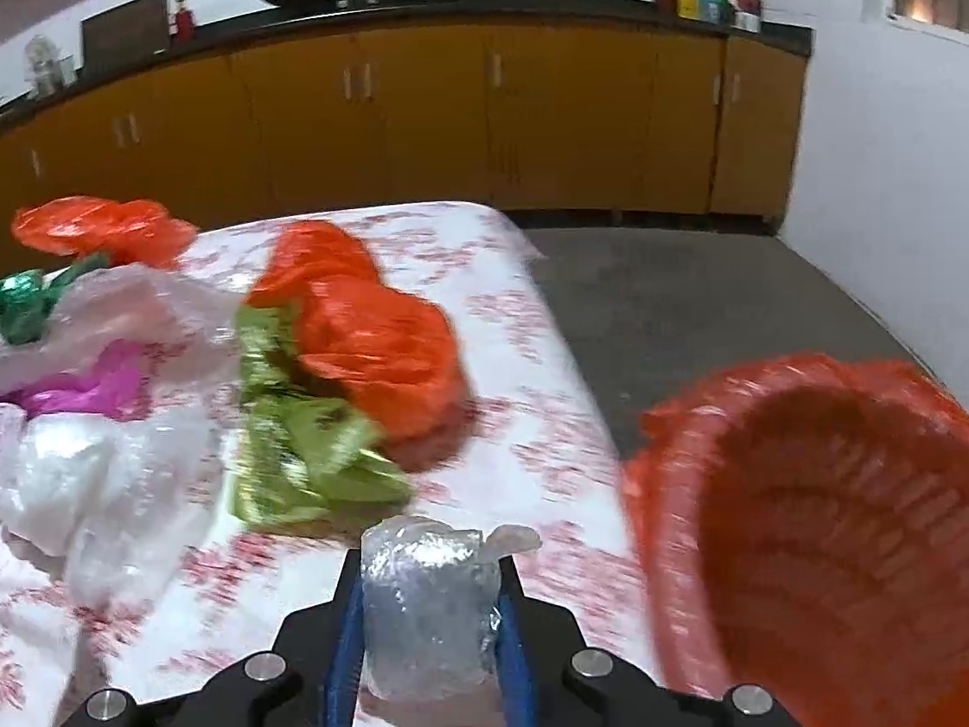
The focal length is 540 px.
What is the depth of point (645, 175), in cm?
152.4
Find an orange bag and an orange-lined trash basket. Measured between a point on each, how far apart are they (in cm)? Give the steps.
Orange bag: pixel (366, 334), depth ≈ 20.0 cm
Orange-lined trash basket: pixel (841, 541), depth ≈ 27.1 cm
Offset in the image plane ≈ 31.8 cm
Depth offset = 27.1 - 20.0 = 7.1 cm
Distance = √(offset in the image plane² + depth offset²) = √(31.8² + 7.1²) = 32.6 cm
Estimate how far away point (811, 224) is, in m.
1.45
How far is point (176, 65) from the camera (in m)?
1.19
